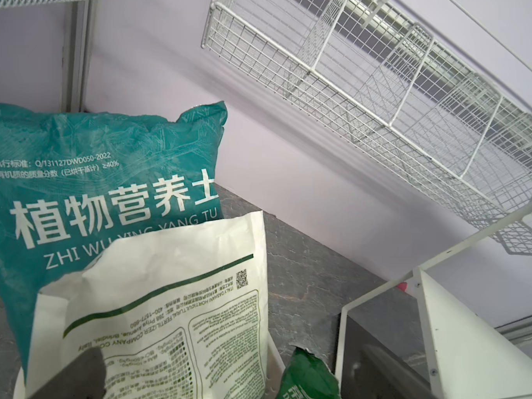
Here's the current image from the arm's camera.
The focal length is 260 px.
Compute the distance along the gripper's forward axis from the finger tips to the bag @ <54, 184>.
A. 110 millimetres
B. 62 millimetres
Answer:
A
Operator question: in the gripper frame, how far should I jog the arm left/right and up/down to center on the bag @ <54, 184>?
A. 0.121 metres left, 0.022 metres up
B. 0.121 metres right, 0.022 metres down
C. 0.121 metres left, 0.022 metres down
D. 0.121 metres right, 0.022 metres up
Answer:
A
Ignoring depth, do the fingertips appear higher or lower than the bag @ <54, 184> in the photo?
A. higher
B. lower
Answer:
B
